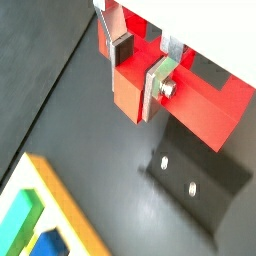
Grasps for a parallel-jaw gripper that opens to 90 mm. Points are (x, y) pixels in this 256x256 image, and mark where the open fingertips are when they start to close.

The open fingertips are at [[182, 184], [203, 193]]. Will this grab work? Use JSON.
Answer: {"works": true}

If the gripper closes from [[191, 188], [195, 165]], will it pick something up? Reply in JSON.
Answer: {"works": false, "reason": "finger_hits_object"}

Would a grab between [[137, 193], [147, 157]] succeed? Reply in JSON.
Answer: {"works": false, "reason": "misses"}

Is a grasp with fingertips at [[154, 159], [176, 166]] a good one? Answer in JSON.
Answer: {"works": true}

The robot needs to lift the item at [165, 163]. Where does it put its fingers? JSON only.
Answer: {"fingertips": [[155, 161], [174, 165]]}

